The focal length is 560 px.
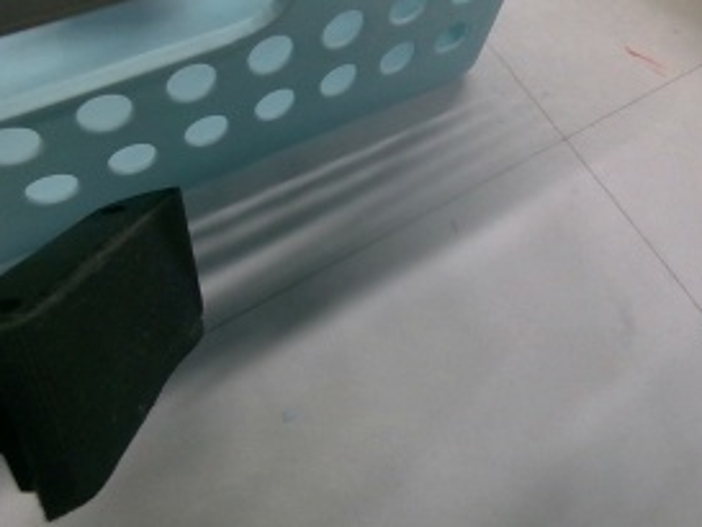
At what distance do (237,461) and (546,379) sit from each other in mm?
68

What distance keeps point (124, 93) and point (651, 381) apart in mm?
122

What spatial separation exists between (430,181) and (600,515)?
0.085 m

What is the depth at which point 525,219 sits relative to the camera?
13.6cm

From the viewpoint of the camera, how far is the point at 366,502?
111mm

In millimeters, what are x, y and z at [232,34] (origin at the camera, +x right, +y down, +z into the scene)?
(-19, -38, 94)

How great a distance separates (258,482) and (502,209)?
83mm

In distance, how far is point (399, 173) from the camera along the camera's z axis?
139mm

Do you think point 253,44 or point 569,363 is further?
point 569,363

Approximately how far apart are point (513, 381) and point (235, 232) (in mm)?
71

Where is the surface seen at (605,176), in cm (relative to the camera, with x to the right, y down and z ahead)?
(6.8, -2.3, 14.2)

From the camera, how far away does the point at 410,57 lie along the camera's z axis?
0.128 meters

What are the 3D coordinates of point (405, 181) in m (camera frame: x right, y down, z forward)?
(0.014, -0.020, 0.139)

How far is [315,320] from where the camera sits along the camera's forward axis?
0.125 meters

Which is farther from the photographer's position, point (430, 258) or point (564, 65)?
point (564, 65)

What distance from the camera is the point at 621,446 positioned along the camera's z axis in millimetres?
116

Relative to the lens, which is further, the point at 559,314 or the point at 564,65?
the point at 564,65

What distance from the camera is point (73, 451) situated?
0.067 m

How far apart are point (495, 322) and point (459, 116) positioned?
0.057 meters

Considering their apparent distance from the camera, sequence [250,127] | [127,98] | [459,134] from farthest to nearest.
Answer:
[459,134] → [250,127] → [127,98]

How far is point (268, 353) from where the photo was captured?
12.2cm

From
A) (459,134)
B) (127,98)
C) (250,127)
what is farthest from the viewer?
(459,134)

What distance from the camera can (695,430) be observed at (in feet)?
0.386
